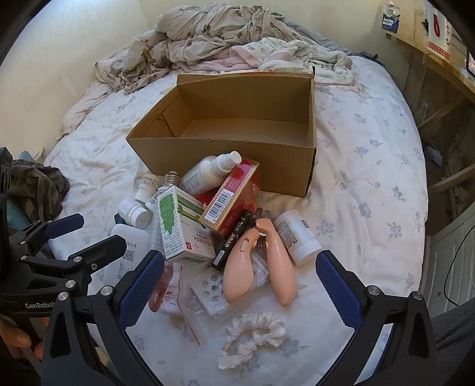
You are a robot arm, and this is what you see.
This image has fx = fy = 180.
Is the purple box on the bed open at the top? The open box on the bed is brown, not purple.
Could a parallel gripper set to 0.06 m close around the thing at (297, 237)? Yes.
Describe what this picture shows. A black gripper is held over a bed with a pale patterned cover, where small cartons, bottles and other items lie in a pile beside an open brown box.
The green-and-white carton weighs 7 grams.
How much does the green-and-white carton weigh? The green-and-white carton weighs 7 grams.
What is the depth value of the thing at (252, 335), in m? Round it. 0.15 m.
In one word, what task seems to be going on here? Packing
